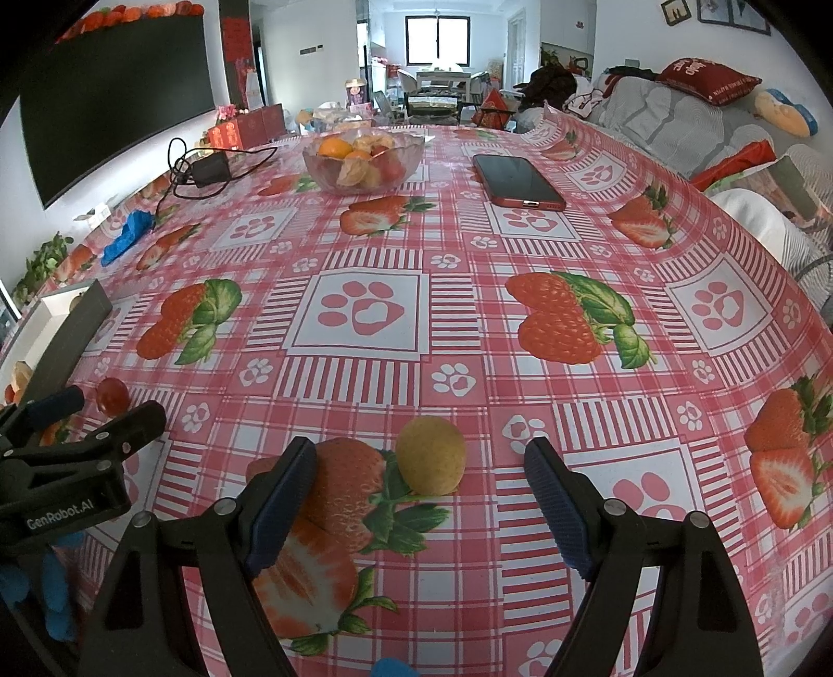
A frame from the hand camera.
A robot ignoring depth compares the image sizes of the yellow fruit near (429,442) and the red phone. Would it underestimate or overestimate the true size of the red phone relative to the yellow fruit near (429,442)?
Underestimate
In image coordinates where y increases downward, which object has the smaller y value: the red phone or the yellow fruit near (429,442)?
The red phone
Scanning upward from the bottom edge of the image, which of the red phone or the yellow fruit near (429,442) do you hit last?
The red phone
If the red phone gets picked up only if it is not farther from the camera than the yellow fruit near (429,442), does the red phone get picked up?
No
